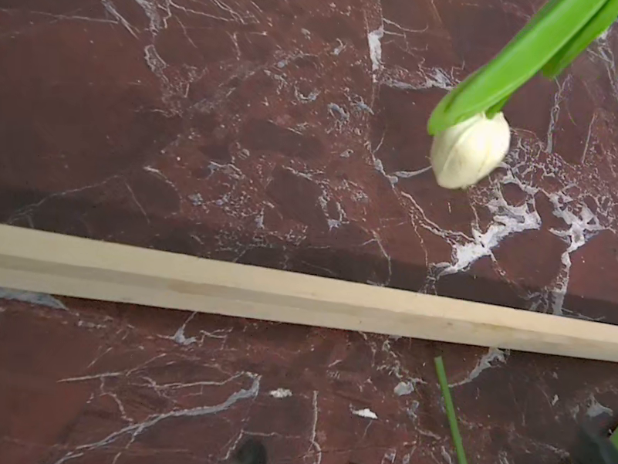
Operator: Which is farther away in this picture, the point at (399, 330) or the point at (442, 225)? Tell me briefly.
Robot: Looks like the point at (442, 225).
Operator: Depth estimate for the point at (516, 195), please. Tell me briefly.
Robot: 15.5 inches or so.
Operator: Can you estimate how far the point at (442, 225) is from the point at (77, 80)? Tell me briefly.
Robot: About 9.4 inches.
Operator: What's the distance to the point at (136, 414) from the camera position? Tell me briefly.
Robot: 11.0 inches or so.
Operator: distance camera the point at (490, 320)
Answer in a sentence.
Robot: The point at (490, 320) sits about 11.7 inches away.
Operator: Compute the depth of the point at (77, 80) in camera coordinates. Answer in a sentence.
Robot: That's 12.5 inches.
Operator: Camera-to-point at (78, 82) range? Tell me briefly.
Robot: Approximately 12.5 inches.
